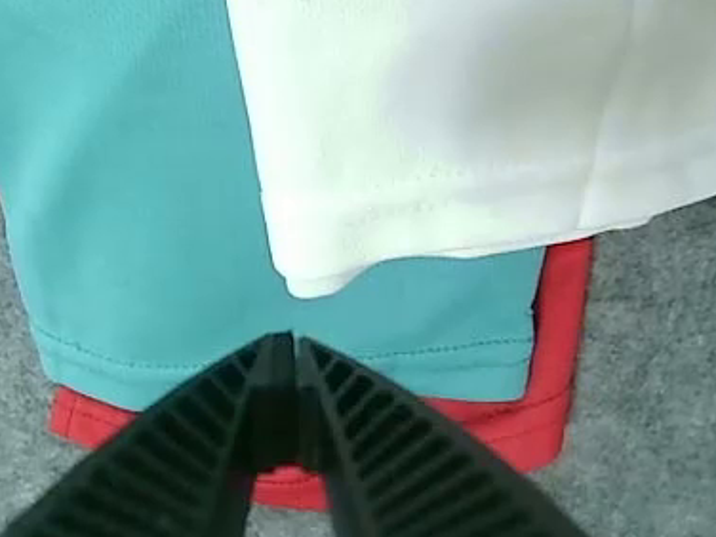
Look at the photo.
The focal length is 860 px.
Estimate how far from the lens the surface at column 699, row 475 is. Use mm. Around 248 mm.
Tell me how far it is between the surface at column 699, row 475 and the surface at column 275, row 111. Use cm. Around 16.4 cm.
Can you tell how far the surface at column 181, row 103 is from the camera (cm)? Around 17.1 cm.
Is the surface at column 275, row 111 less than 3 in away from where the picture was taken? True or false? False.
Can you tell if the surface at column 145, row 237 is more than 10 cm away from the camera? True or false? True.
